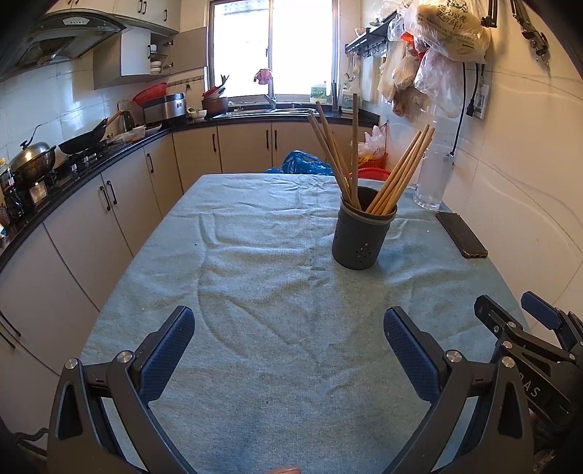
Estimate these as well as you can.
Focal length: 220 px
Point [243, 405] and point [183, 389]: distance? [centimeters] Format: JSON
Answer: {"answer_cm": 6.5}
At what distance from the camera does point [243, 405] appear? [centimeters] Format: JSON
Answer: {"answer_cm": 17.2}
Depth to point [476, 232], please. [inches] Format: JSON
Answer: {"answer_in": 20.1}
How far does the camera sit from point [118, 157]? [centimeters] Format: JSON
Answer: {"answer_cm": 82.3}
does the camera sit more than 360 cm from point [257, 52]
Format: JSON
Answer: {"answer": false}
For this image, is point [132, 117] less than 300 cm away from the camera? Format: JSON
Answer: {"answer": true}
